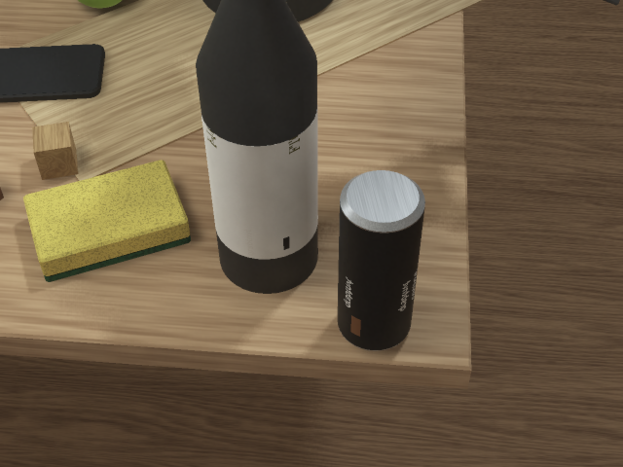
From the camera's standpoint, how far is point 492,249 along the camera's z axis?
6.394ft

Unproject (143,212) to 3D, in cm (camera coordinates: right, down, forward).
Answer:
(-12.9, -1.6, 72.8)

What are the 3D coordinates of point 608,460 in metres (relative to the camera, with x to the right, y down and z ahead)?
(0.510, 0.390, 1.630)

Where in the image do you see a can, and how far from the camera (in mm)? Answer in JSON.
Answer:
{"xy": [378, 258], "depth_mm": 593}

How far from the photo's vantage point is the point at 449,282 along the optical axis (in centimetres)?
71.4

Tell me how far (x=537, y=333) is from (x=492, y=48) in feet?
2.884

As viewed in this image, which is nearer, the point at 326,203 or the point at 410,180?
the point at 410,180

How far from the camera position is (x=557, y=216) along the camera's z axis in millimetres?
2009

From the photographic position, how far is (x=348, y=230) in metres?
0.589

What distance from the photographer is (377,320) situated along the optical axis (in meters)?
0.641

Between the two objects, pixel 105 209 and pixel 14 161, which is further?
pixel 14 161

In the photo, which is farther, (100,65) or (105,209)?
(100,65)

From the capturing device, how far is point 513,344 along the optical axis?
179.1 cm

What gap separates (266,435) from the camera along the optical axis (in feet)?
5.472

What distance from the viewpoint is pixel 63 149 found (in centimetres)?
76.8

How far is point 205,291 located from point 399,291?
0.162 meters

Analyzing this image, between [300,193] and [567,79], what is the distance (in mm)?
1815

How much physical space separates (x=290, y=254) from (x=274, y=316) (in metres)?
0.049
